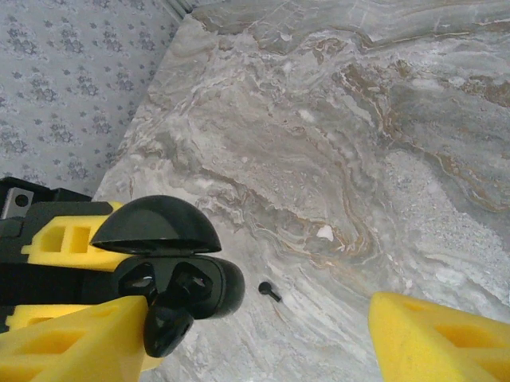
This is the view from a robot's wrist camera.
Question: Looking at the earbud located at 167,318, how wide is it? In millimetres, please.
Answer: 11 mm

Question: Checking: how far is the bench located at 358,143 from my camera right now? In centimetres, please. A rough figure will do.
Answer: 40 cm

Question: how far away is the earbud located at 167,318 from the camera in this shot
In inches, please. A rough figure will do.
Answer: 3 in

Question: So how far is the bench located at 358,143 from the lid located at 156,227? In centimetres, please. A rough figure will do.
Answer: 35 cm

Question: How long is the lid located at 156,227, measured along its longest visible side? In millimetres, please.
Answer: 37 mm

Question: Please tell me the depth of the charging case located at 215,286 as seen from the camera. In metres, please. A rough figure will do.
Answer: 0.10 m

